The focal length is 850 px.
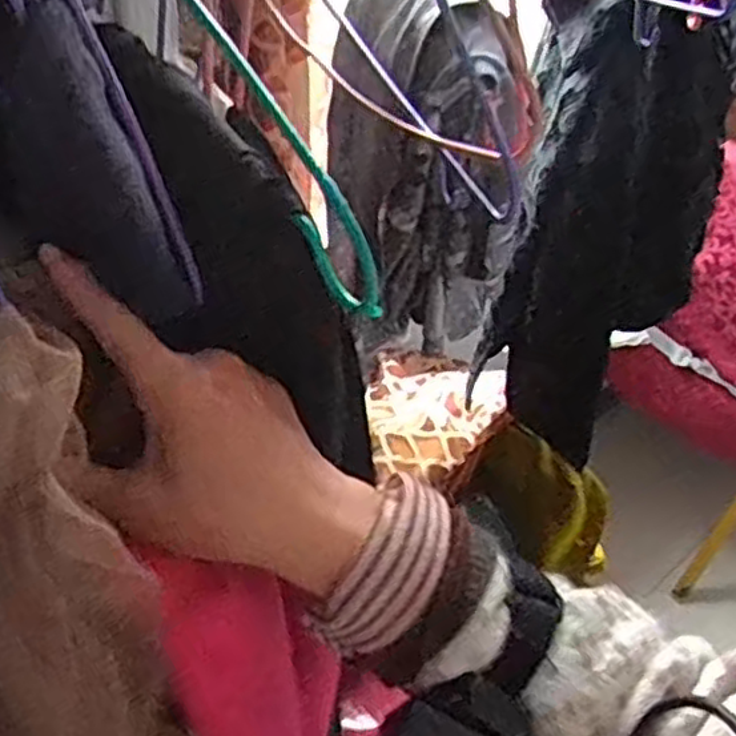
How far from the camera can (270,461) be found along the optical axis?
13.43 inches

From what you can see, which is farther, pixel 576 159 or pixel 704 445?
pixel 704 445

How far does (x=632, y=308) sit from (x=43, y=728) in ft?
2.264

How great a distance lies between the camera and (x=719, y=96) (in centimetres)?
70.7

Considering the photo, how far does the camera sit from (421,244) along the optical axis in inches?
26.16

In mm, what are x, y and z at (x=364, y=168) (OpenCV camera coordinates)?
(-2, -150, 634)

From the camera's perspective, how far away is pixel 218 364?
1.145 ft

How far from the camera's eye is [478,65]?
502mm

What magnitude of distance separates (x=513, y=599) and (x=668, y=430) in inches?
58.62

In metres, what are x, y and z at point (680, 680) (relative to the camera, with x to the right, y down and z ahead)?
(0.132, 0.132, 0.355)

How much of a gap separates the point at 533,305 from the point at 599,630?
0.522m

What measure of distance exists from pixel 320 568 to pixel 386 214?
0.350m

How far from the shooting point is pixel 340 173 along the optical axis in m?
0.666

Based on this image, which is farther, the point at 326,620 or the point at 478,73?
the point at 478,73

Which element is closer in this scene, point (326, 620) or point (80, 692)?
point (80, 692)

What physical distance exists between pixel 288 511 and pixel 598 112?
509 millimetres

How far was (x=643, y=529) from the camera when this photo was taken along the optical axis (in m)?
1.827

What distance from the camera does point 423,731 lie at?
33.7 cm

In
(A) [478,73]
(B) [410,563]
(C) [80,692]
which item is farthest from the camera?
(A) [478,73]

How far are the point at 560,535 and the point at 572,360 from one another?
417 mm

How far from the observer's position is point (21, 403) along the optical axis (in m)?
0.275

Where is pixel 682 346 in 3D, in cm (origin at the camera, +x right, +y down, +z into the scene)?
(58.1, -3.9, 153.6)

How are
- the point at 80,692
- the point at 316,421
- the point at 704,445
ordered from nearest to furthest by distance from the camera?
1. the point at 80,692
2. the point at 316,421
3. the point at 704,445
